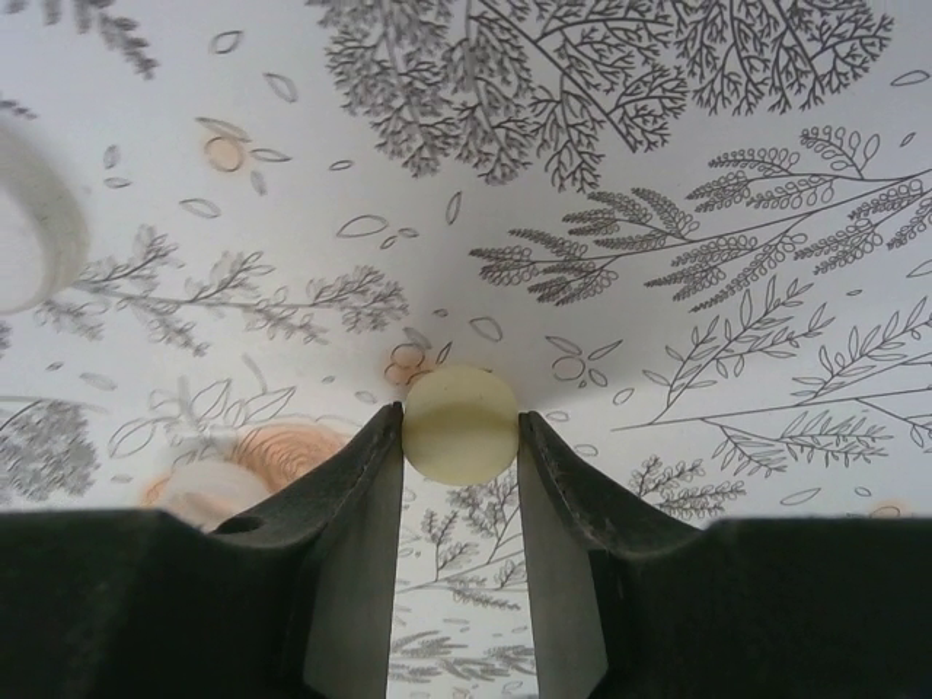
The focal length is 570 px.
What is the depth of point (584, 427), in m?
0.159
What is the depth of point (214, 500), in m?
0.176
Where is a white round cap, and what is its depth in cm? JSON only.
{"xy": [18, 219], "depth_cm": 12.1}
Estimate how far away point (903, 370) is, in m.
0.147
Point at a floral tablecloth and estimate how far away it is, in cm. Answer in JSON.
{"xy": [699, 175], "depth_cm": 12.1}
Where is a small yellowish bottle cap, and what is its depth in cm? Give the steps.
Pixel: (459, 423)
Edge pixels: (460, 364), (460, 485)
Size in pixels = 485 - 364 = 121 px
True size ≈ 3.2 cm
Distance from the camera = focal length × true size / size in pixels = 570 × 3.2 / 121 = 15.1 cm
